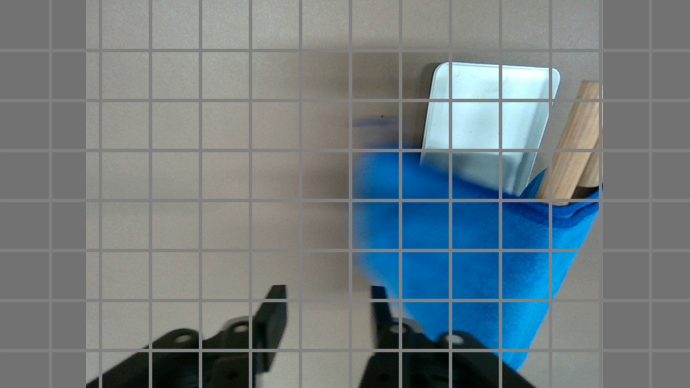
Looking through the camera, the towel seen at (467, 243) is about 8.7 inches away.
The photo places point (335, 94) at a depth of 10.5 inches.
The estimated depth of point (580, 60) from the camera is 10.5 inches.
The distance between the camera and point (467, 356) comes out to 3.9 inches.
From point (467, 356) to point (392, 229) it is 7.0 inches.
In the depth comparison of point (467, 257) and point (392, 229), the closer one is point (467, 257).
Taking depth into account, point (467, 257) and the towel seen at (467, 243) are 0.4 inches apart.
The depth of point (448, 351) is 4.0 inches.
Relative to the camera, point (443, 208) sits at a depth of 9.2 inches.
